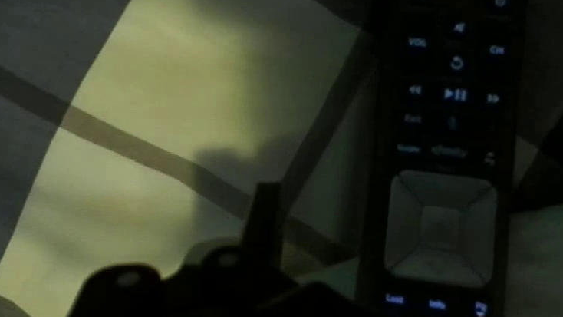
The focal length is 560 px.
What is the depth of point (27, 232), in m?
0.202
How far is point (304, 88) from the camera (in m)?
0.199
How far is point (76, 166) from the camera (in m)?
0.199
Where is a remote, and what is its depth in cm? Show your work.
Position in the image: (446, 137)
Edge pixels: (375, 135), (514, 145)
Apparent size = sqrt((514 - 375)**2 + (145 - 135)**2) = 139 px
True size ~ 4.3 cm
Depth = focal length * true size / apparent size = 560 * 4.3 / 139 = 17.3 cm
